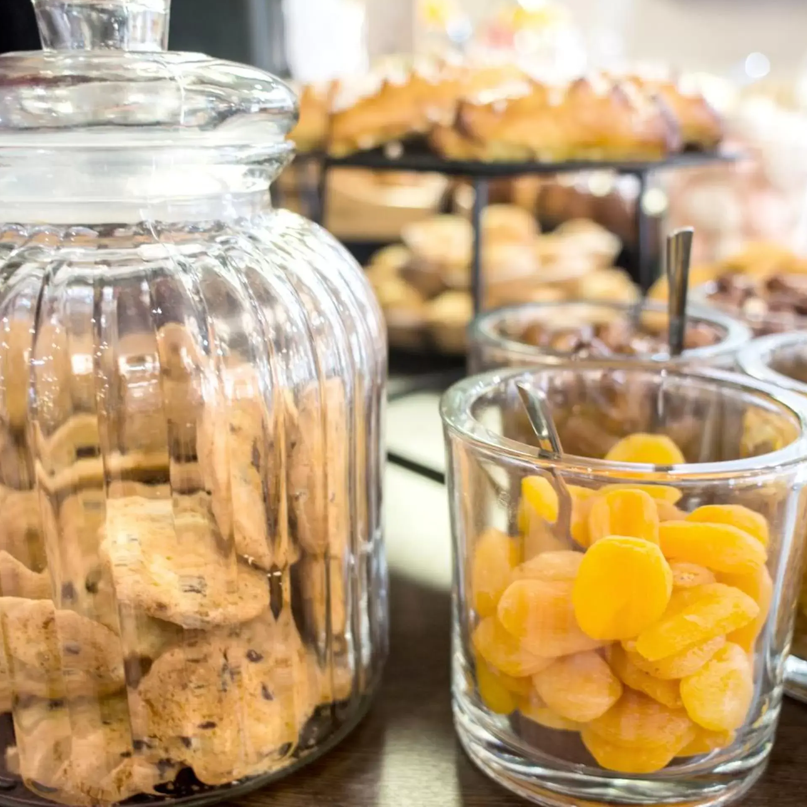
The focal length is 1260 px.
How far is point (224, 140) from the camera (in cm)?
39.9
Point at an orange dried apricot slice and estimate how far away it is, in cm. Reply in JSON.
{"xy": [696, 619], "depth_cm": 38.7}
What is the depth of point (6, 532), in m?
0.39
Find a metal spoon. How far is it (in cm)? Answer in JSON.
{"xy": [546, 444], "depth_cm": 42.7}
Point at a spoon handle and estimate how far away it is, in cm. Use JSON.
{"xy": [678, 286], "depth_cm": 53.8}
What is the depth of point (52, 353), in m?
0.38
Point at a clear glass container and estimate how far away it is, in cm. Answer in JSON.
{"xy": [597, 336], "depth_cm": 59.8}
